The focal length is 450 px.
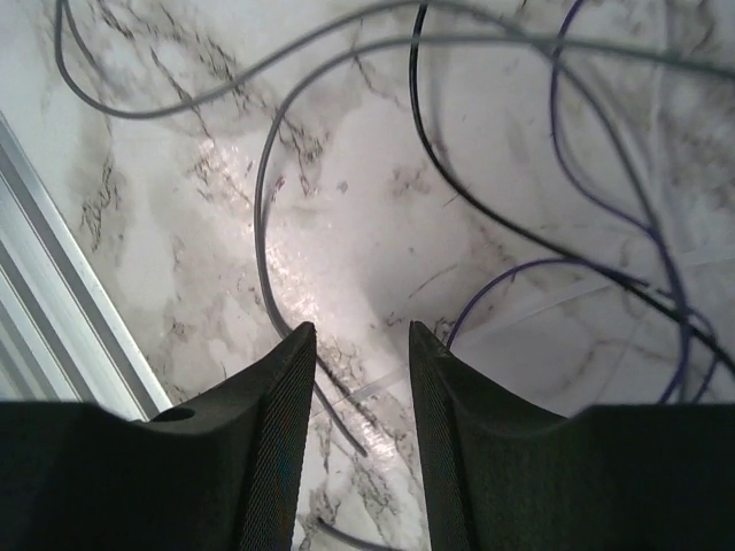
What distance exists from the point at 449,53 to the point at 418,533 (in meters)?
0.20

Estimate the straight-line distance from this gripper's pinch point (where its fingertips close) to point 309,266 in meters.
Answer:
0.05

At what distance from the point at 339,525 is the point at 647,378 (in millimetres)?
144

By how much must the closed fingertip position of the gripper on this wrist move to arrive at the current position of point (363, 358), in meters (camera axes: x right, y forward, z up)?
(0.003, 0.040, -0.016)

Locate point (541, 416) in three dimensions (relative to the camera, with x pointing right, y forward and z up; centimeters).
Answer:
(2.9, 7.5, -2.3)

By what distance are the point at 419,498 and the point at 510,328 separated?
0.08 m

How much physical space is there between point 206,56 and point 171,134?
3.5cm

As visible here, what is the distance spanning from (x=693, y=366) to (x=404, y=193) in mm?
125

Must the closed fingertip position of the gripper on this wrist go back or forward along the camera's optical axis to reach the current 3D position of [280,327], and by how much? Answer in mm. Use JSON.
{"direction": "forward", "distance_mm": 45}

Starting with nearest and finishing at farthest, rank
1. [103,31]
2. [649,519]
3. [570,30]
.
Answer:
[649,519] → [570,30] → [103,31]

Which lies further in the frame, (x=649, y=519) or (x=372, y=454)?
(x=372, y=454)

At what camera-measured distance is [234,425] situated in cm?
6.6

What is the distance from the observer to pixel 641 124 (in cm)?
15.7

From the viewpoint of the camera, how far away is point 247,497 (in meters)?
0.07

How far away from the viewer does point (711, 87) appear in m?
0.15

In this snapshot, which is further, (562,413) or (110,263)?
(110,263)

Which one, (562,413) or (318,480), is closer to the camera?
(562,413)

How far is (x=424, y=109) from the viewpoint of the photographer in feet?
0.56

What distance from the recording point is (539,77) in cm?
16.1

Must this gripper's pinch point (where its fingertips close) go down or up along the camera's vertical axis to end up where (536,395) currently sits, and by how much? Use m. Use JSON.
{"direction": "down", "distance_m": 0.028}

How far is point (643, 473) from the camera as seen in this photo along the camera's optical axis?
30 mm

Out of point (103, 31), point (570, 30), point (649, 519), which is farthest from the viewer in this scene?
point (103, 31)

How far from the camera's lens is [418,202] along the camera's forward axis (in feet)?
0.57

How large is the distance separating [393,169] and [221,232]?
0.257 feet

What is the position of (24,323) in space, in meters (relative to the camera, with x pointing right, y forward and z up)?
(-0.173, 0.223, -0.023)

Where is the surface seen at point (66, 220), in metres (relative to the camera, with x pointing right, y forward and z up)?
(-0.141, 0.207, 0.026)

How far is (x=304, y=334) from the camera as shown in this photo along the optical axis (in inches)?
5.15
